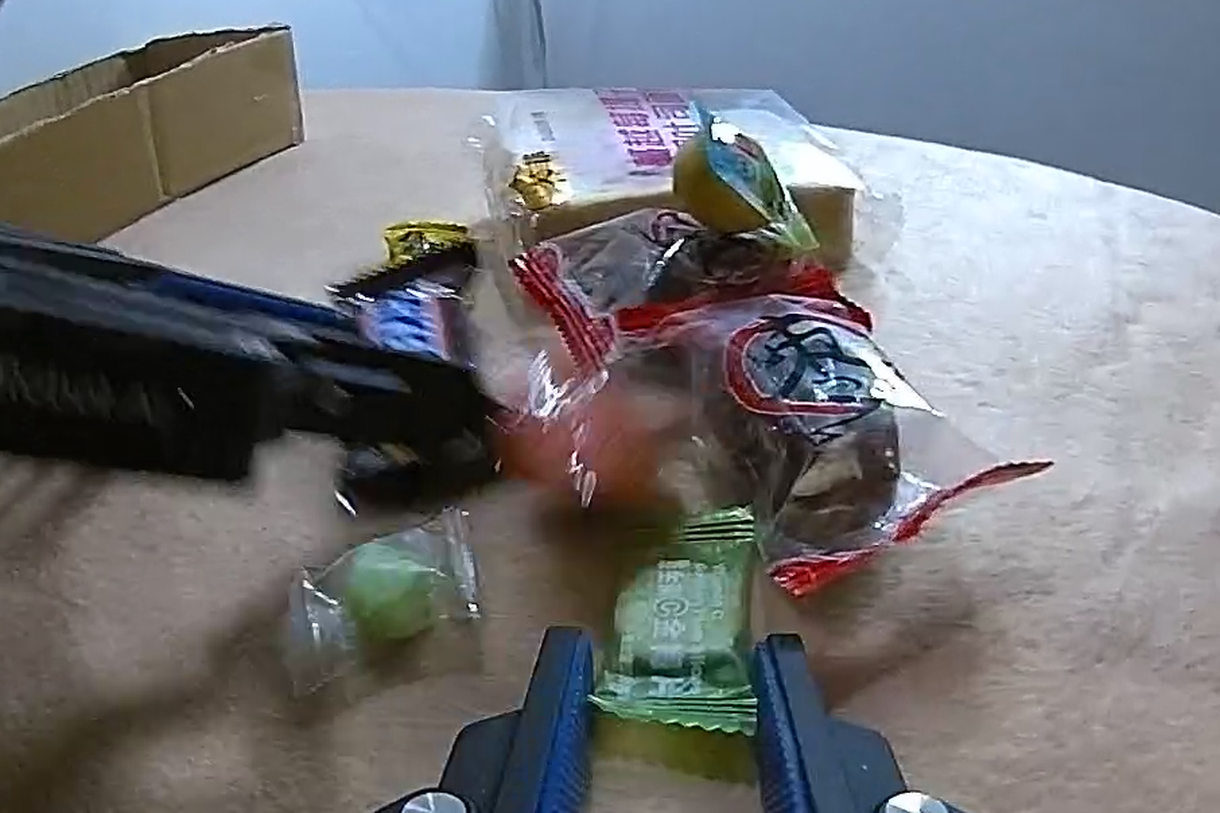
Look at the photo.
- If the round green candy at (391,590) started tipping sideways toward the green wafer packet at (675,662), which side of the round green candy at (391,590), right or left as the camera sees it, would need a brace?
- Right
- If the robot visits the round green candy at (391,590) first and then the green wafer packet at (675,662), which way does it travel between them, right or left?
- Right
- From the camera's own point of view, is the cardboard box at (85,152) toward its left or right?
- Left
